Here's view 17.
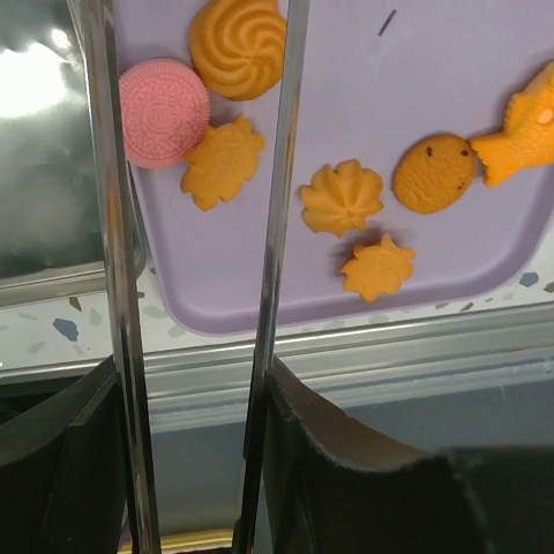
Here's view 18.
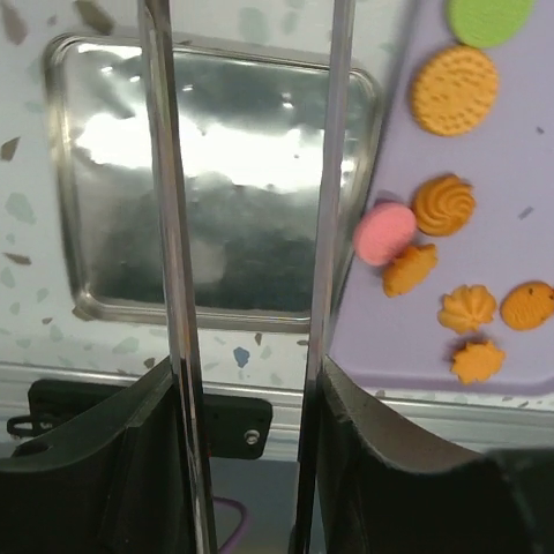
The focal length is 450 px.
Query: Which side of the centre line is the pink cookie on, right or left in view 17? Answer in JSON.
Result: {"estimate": "left"}
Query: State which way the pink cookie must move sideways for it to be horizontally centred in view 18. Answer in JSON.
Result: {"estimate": "left"}
